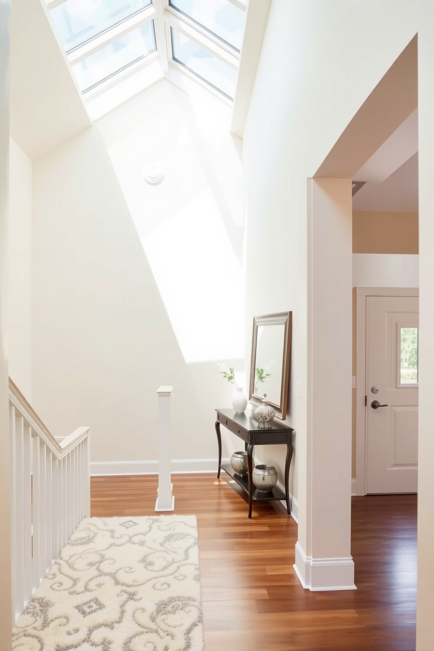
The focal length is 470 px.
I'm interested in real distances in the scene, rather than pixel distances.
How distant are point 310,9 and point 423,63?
5.75 ft

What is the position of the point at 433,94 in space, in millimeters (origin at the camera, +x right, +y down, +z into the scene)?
(586, -625, 1272)

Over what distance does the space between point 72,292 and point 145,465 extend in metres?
2.17

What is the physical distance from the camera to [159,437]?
407cm

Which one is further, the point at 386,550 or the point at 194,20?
the point at 194,20

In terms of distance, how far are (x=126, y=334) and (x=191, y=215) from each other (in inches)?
63.5

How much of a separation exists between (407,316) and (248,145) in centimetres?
255

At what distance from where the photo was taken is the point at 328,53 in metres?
2.39

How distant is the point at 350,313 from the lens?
279 centimetres

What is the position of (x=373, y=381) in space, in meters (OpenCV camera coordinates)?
(1.50, 0.54, 4.49)

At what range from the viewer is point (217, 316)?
5.60m

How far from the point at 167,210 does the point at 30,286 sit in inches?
71.7

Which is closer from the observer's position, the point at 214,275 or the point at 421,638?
the point at 421,638

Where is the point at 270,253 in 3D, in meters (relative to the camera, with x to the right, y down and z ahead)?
(0.50, -0.67, 4.37)

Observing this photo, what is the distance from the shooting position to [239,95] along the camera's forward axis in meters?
5.11

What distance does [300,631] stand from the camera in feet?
7.50

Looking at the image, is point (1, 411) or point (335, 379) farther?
point (335, 379)

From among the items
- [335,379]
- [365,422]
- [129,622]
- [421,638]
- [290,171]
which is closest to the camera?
[421,638]

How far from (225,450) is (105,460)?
1.39m

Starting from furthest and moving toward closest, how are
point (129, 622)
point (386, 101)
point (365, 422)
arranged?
point (365, 422) > point (129, 622) > point (386, 101)

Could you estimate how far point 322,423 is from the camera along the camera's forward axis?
2758 millimetres

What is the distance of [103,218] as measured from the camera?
18.1 feet

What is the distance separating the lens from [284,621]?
2.38 m
